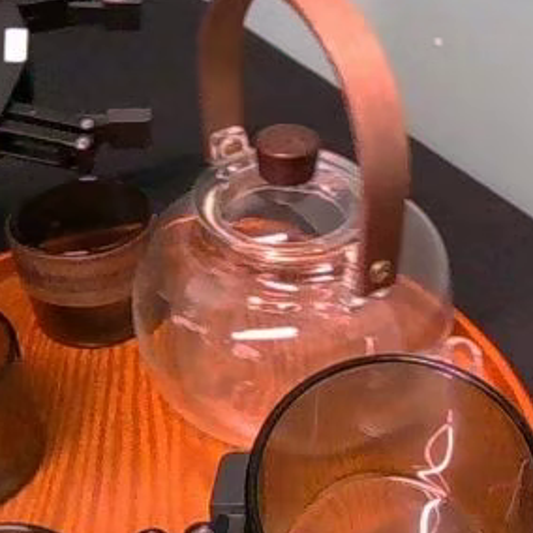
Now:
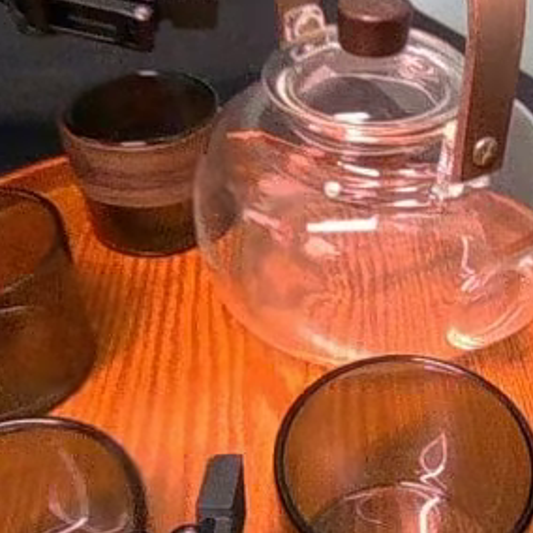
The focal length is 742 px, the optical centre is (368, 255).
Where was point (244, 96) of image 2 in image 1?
[176, 209]
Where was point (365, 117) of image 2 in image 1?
[281, 238]
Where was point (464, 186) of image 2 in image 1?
[366, 298]
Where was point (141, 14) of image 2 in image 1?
[82, 143]
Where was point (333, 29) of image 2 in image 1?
[254, 151]
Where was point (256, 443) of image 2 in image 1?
hidden
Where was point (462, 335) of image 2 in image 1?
[370, 420]
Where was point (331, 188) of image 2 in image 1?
[253, 301]
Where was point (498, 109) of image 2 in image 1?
[390, 237]
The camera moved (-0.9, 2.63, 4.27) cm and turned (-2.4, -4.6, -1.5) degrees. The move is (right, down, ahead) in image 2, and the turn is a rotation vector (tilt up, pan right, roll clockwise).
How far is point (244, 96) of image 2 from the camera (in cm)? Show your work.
In image 1: (176, 209)
Lens distortion: small
With the camera's turn undone = (176, 209) rotated by (2.4, 4.6, 1.5) degrees = (239, 175)
Parallax in y = 175 - 96 = 79 px
Pixels from centre = 175 - 255 = -80 px
Depth = (focal length * move down - pixels from centre * move ahead) / parallax = (742 * 2.63 - (-80) * 4.27) / 79 = (1951.46 - (-341.6)) / 79 = 2293.06 / 79 = 29.0 cm
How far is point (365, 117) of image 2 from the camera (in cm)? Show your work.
In image 1: (281, 238)
Lens distortion: small
With the camera's turn undone = (281, 238) rotated by (2.4, 4.6, 1.5) degrees = (342, 206)
Parallax in y = 206 - 117 = 89 px
Pixels from centre = 206 - 255 = -49 px
Depth = (focal length * move down - pixels from centre * move ahead) / parallax = (742 * 2.63 - (-49) * 4.27) / 89 = (1951.46 - (-209.23)) / 89 = 2160.69 / 89 = 24.3 cm
